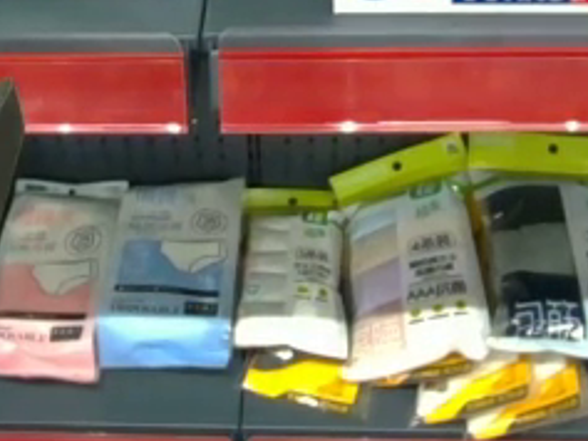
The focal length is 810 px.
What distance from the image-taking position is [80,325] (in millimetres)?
728

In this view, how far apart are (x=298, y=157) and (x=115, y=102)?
1.525ft

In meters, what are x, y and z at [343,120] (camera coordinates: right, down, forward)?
(0.022, -0.047, 0.377)

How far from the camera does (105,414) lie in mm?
717

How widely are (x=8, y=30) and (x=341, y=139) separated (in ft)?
1.592

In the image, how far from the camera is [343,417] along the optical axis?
71.8 cm

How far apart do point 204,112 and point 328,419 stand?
0.401 m

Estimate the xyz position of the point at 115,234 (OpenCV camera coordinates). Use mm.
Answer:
(-172, 12, 781)

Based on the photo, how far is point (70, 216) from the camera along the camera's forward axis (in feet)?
2.607

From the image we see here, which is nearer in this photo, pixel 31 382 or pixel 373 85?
pixel 373 85

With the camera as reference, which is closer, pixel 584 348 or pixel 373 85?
pixel 373 85

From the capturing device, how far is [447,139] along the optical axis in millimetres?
805

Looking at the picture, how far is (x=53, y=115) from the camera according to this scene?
382 millimetres

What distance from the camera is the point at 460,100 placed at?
376 mm

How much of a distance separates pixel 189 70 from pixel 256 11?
0.044 metres

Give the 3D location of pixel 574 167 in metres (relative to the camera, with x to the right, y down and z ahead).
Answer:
(0.257, -0.051, 0.772)

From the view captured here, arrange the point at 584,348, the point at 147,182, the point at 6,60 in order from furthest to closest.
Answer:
the point at 147,182 > the point at 584,348 > the point at 6,60

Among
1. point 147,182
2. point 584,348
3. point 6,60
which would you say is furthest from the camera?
point 147,182

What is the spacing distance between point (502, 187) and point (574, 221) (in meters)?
0.075

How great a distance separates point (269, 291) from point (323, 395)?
0.334 ft

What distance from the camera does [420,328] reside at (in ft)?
2.262

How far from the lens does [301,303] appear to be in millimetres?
737
